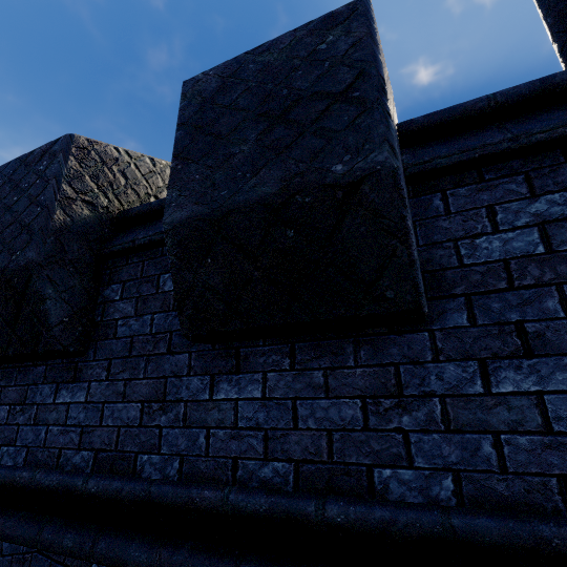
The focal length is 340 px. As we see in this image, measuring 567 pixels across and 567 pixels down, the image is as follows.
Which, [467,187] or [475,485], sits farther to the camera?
[467,187]

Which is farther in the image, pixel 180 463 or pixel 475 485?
pixel 180 463

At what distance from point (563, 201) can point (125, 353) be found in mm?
2817

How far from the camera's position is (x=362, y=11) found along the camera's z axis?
1766mm

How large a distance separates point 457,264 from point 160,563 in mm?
2335

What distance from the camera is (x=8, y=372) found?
3080mm

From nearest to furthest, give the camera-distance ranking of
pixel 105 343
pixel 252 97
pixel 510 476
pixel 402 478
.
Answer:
pixel 510 476 < pixel 402 478 < pixel 252 97 < pixel 105 343

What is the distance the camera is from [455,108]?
6.31 ft

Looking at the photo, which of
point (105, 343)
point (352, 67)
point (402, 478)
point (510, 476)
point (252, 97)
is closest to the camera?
point (510, 476)

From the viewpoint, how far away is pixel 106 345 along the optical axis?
2.63 meters

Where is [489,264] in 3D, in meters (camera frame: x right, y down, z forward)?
(1.01, -0.10, 1.61)

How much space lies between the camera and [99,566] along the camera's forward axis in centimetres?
261

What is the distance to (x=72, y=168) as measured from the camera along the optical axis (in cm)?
277

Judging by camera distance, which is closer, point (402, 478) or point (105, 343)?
point (402, 478)

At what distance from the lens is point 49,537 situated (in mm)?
2439

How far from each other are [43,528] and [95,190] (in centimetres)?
256

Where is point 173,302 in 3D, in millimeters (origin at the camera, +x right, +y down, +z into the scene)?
(-785, 129, 2452)

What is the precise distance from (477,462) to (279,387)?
0.98 metres

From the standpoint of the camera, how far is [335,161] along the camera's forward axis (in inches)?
61.7

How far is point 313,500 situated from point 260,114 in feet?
6.65

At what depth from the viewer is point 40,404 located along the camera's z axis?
2770mm

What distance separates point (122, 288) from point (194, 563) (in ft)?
6.16

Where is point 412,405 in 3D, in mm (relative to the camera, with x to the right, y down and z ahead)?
(610, 571, 1605)
